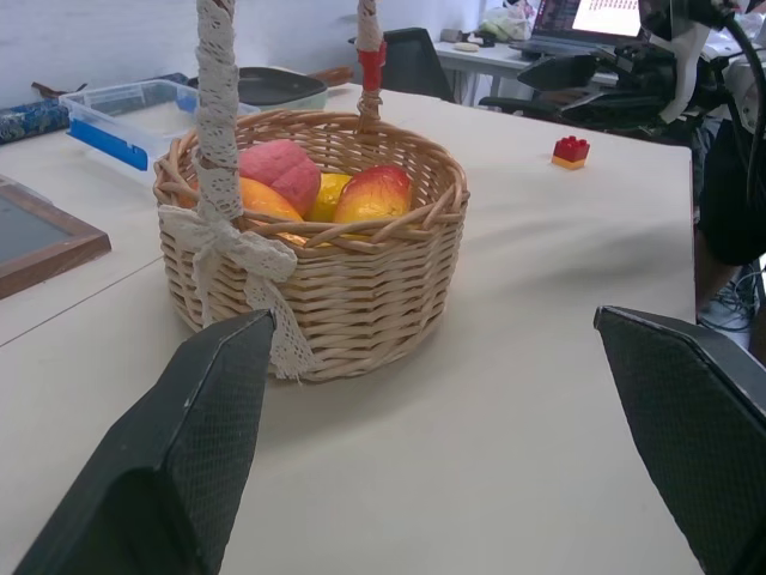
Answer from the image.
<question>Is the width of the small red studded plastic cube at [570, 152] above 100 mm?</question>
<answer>No.</answer>
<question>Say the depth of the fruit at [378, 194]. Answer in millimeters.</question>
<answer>The depth is 284 mm.</answer>
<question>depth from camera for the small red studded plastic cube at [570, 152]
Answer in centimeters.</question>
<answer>I'd say 60.8 cm.</answer>
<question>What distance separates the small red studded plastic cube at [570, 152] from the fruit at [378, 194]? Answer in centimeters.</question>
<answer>I get 42.5 cm.</answer>
